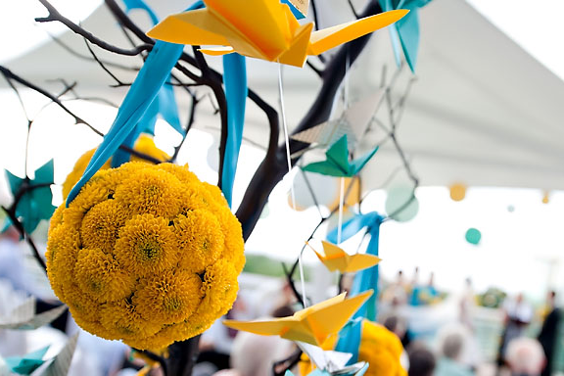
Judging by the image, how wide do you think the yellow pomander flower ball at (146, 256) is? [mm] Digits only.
126

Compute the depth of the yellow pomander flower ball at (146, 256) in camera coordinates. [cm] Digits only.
37.0

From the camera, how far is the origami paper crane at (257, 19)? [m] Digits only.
0.329

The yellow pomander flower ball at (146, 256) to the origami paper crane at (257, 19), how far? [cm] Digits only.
15.9

